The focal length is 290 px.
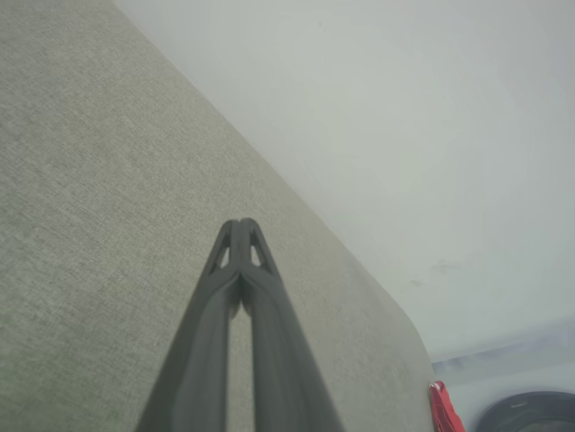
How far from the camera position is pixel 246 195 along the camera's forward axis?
13.32 inches

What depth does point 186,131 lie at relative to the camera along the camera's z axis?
30.4cm

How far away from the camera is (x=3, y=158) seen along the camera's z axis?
14.2 cm

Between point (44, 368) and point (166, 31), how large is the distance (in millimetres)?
571

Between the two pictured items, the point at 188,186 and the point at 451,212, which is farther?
the point at 451,212

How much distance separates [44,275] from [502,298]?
1171mm

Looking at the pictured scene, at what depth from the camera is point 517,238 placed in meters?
0.819

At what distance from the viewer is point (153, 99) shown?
11.17 inches

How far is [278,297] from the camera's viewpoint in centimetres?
7.2

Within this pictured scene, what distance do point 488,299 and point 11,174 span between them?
1.170 meters

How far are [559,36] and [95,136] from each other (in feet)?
2.423

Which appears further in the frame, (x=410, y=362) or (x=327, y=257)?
(x=410, y=362)

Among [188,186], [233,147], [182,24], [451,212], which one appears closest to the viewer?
[188,186]

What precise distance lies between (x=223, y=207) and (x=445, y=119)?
53.4cm

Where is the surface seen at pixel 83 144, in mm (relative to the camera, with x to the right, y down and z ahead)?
(-142, -50, 188)

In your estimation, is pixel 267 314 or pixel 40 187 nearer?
pixel 267 314

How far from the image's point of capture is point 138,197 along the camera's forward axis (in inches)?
8.13

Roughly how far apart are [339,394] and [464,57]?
23.02 inches

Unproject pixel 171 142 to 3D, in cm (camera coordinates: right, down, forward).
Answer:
(-11.2, -7.1, 26.9)

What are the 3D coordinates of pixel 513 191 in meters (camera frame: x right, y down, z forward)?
(0.523, -0.057, 0.726)

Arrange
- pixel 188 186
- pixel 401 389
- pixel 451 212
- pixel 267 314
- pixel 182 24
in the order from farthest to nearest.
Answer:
pixel 451 212
pixel 182 24
pixel 401 389
pixel 188 186
pixel 267 314

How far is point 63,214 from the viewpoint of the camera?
15.7cm

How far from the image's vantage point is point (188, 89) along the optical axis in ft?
1.222
